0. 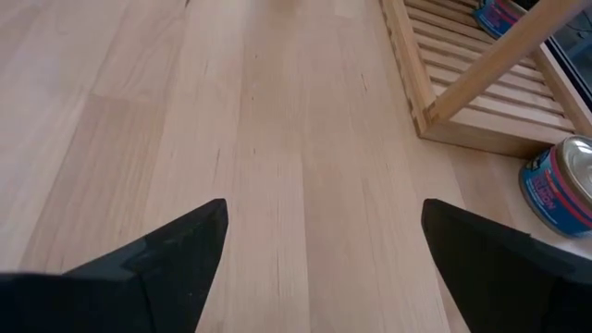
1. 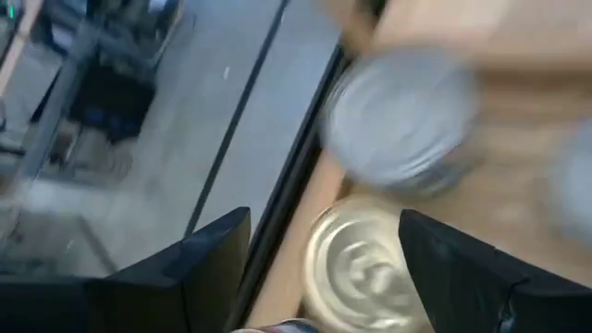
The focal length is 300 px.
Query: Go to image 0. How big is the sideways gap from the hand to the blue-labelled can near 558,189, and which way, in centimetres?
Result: 20.4 cm to the right
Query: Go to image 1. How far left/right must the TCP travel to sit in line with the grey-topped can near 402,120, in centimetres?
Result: 4.5 cm to the right
